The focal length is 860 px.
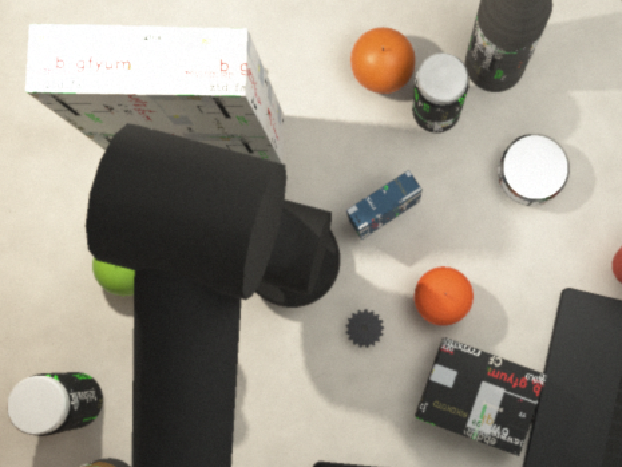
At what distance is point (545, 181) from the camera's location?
40.01 inches

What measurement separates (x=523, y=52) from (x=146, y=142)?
0.55 metres

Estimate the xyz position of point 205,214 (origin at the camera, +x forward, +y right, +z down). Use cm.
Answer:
(50.9, -6.0, -1.1)

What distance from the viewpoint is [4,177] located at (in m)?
1.11

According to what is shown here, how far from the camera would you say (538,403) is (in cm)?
100.3

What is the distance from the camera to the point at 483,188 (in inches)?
41.60

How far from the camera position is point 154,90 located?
812 millimetres

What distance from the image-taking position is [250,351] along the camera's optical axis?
3.455 ft

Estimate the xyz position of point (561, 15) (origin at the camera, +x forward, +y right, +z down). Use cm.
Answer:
(108.0, 31.9, -27.9)

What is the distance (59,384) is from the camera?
95.1cm

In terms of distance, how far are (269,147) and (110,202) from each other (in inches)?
19.43

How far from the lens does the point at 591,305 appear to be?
39.86 inches

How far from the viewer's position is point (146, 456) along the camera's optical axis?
582 millimetres

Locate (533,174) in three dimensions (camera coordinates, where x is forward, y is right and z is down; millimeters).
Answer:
(1019, 267, -72)
